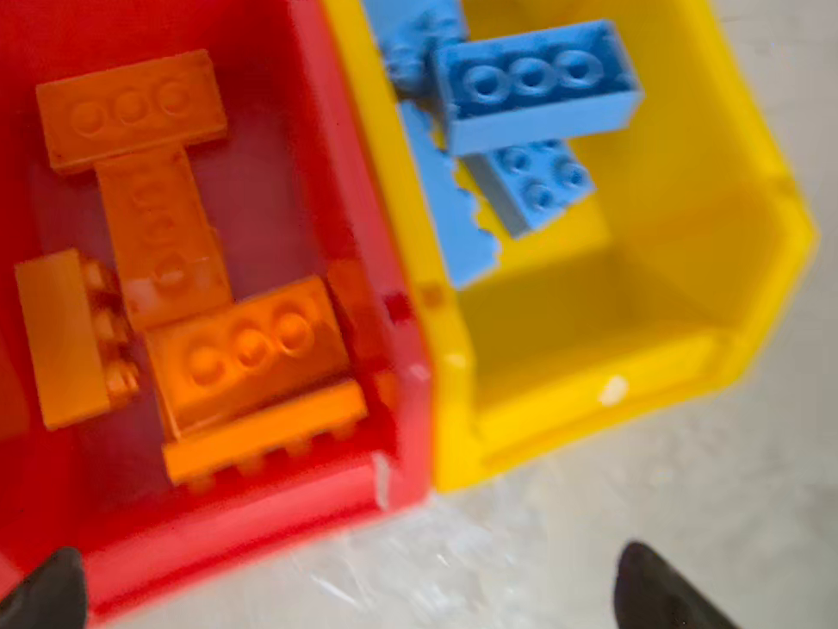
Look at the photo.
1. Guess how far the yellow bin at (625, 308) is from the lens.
About 23.6 centimetres
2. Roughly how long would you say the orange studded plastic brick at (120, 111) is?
About 6.3 centimetres
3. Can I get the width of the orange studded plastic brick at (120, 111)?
About 3.0 centimetres
